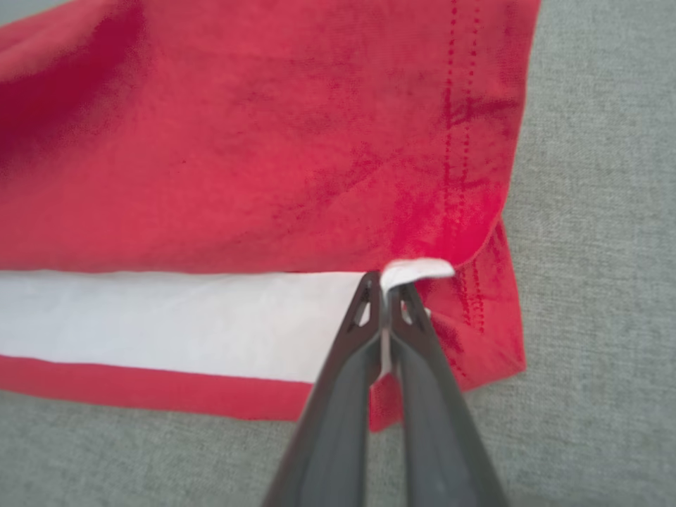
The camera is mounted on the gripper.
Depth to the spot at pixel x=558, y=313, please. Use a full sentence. In this image, the depth of the spot at pixel x=558, y=313 is roughly 0.105 m.
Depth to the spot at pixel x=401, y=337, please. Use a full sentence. The camera sees the spot at pixel x=401, y=337 at a depth of 0.076 m.
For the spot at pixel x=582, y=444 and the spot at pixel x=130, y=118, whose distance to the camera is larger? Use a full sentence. In this photo, of the spot at pixel x=582, y=444 and the spot at pixel x=130, y=118, the more distant one is the spot at pixel x=130, y=118.
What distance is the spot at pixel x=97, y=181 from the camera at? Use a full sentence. The spot at pixel x=97, y=181 is at a depth of 0.117 m.
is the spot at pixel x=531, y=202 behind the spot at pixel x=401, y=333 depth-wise Yes.
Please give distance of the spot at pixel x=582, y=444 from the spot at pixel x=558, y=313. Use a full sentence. The spot at pixel x=558, y=313 lies at a distance from the spot at pixel x=582, y=444 of about 0.038 m.
